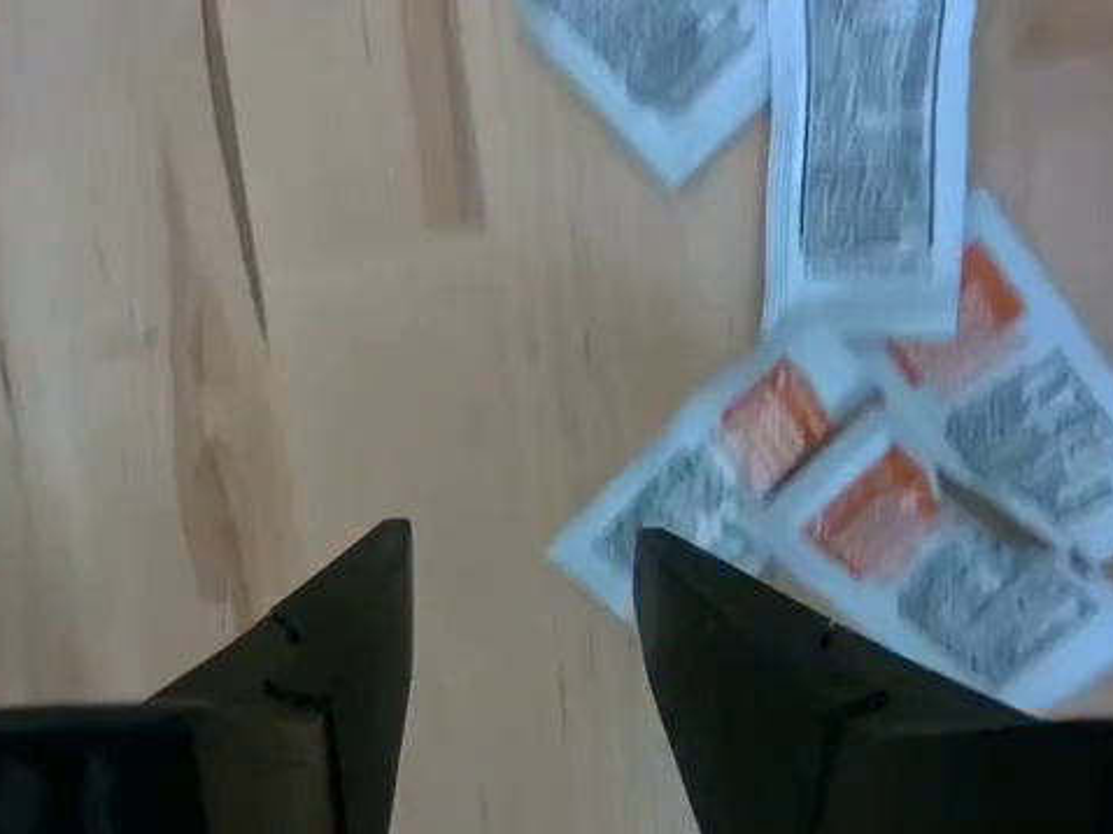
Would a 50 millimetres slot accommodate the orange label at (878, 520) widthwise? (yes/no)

Yes

